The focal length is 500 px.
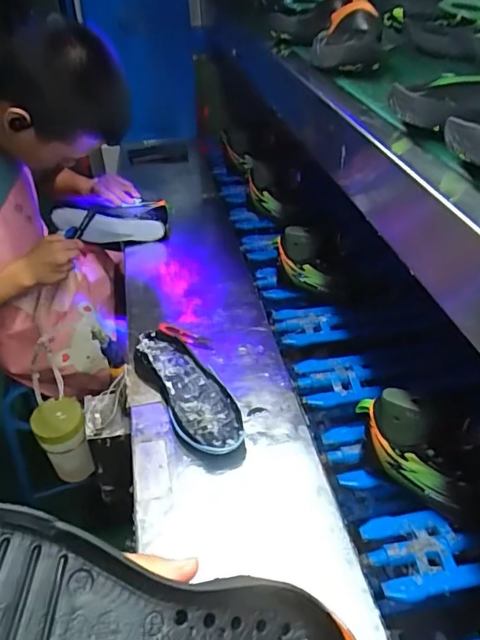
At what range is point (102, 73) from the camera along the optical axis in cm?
78.2

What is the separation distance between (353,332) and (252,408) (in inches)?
11.85

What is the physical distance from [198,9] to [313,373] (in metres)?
1.556

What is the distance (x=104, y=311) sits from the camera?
113.7 cm

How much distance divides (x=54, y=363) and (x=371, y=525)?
69.0 cm

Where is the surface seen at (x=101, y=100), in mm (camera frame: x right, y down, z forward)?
(-241, -383, 868)

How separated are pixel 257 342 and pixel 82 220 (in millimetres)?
457

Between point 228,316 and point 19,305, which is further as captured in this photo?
point 19,305

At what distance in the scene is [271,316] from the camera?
94.9cm

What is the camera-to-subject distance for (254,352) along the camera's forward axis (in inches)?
32.53

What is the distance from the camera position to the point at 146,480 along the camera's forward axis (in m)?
0.640

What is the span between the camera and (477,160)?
38.0 centimetres

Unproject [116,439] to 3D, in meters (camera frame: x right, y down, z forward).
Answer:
(-0.189, 0.184, 0.773)

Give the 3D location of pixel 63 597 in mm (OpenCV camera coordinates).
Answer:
(-86, 136, 249)

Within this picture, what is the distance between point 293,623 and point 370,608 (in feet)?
0.893

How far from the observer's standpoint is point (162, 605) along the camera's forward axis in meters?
0.264

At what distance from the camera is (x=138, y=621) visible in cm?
25.8

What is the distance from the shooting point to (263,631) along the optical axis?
0.946 feet

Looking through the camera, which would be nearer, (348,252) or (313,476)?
(313,476)

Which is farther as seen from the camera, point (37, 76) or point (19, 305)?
point (19, 305)

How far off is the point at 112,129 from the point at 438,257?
77.1cm

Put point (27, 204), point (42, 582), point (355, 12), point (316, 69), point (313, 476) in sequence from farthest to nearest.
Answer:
point (27, 204) > point (355, 12) > point (316, 69) > point (313, 476) > point (42, 582)

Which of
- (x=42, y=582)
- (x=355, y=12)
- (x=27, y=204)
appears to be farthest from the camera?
(x=27, y=204)
